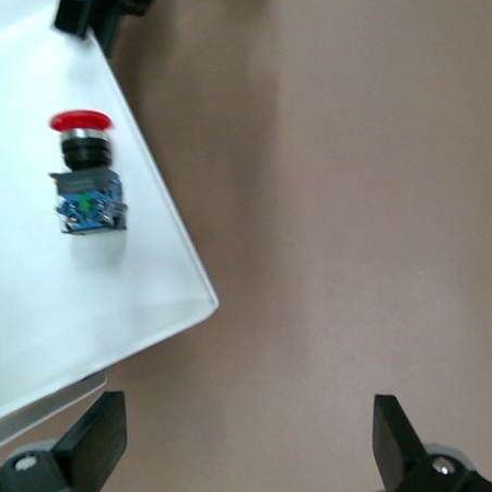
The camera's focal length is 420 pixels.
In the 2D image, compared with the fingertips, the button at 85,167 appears higher.
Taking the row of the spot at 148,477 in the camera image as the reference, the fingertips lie above it.
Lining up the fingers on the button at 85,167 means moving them 4.6 inches left and 4.0 inches up.
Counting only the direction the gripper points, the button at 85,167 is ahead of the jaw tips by 5.0 inches.
